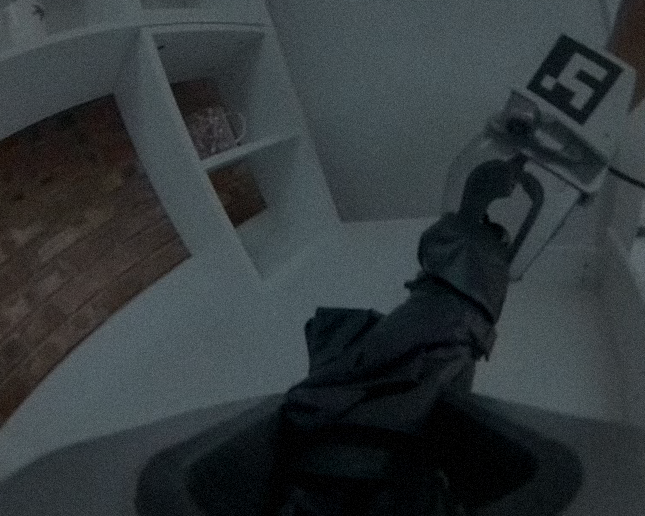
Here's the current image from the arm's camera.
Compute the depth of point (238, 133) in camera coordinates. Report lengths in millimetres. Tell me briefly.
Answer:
Point (238, 133) appears at a camera distance of 683 mm.
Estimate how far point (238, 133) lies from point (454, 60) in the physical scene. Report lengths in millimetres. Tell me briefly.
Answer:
The vector from point (454, 60) to point (238, 133) has a length of 635 mm.
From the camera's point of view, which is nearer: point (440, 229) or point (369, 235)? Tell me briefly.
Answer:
From the camera's viewpoint, the closer of point (440, 229) and point (369, 235) is point (440, 229).
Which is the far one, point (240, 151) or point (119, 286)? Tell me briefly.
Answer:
Ranking point (240, 151) and point (119, 286) by depth, the farther comes out as point (119, 286).
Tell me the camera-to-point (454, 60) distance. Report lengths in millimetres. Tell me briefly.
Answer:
The distance from the camera to point (454, 60) is 558 mm.
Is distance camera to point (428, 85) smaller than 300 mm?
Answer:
No
